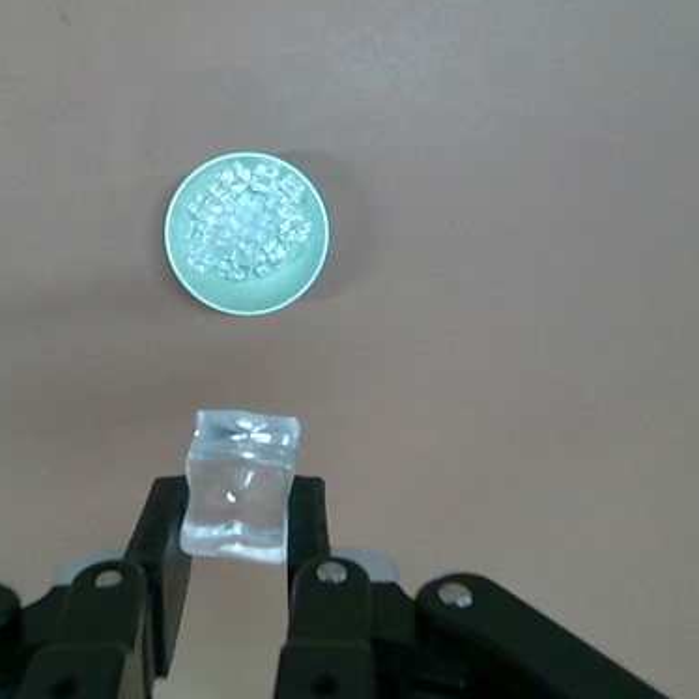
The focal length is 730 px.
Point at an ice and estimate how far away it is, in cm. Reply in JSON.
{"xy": [240, 466], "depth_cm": 15.7}
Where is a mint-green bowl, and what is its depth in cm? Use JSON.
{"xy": [256, 296], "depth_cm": 62.2}
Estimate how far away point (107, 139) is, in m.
0.632
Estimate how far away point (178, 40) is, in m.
0.619
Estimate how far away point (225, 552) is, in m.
0.150
